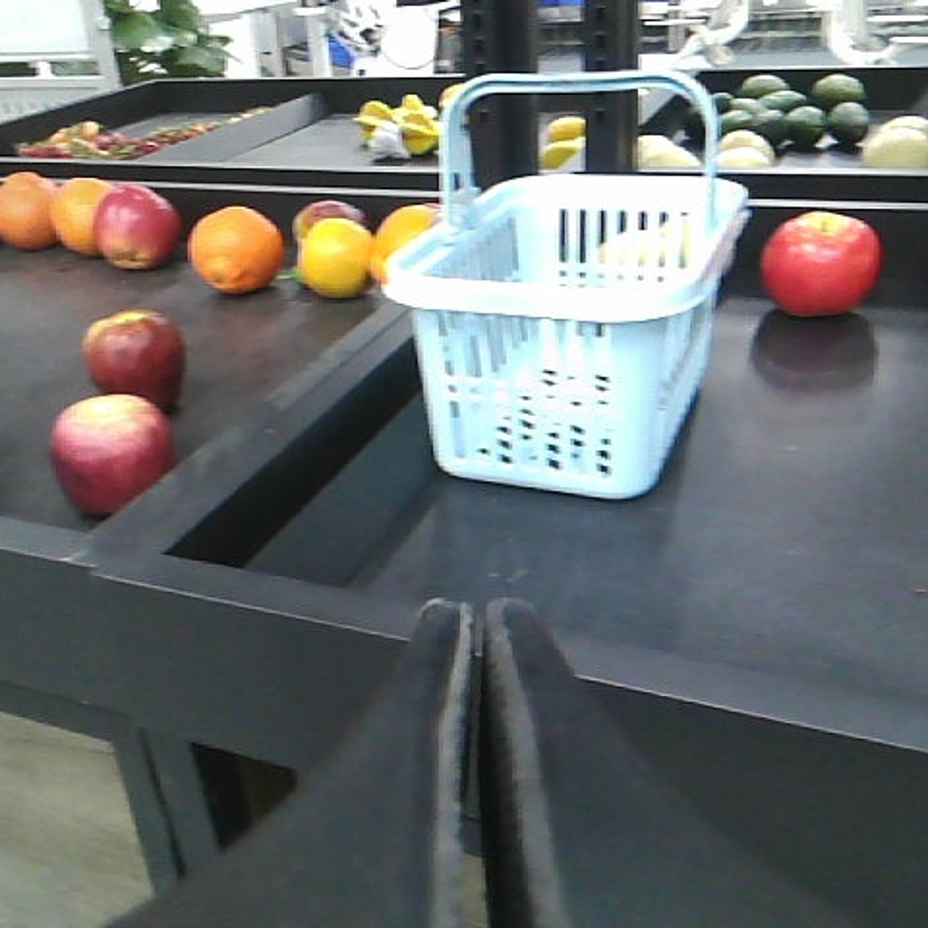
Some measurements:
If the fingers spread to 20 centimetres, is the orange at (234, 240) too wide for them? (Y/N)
N

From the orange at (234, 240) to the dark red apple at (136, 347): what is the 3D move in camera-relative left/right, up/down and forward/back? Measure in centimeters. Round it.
left by 1 centimetre, down by 14 centimetres and back by 26 centimetres

